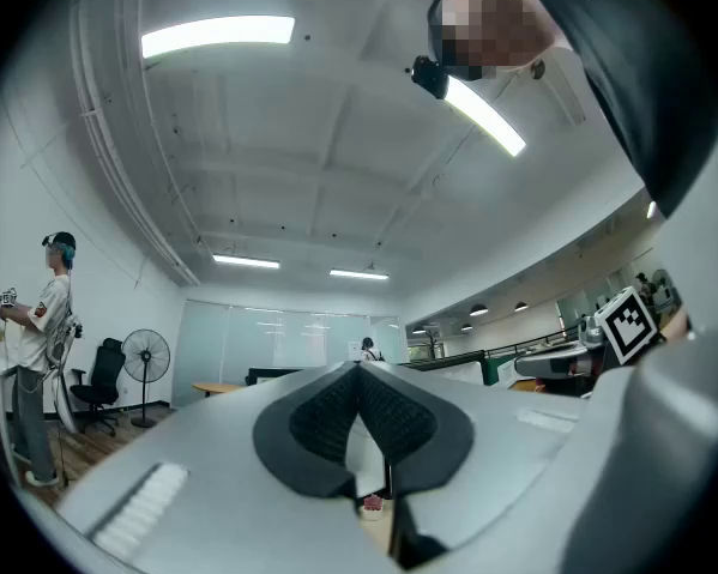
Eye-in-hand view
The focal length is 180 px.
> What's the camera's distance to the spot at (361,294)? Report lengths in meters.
5.517 m
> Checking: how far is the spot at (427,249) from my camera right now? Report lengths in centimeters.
465.4 cm
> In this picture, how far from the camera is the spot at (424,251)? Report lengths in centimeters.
471.1 cm
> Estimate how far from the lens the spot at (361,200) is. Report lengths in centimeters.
321.9 cm
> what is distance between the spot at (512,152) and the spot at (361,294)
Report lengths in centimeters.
481.1 cm
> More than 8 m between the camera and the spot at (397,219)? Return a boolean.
False
